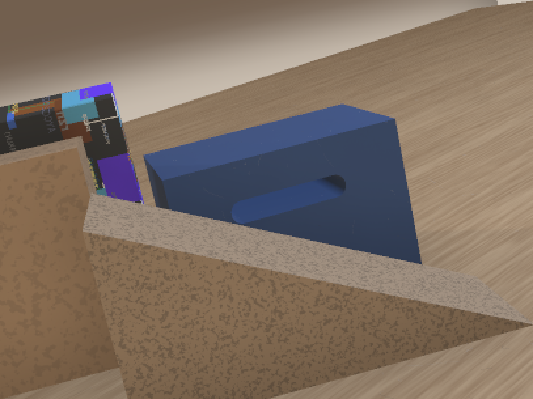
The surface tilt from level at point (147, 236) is 27°.
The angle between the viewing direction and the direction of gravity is 75°.
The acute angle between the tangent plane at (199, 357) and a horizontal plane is 90°.
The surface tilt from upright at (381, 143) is 0°.
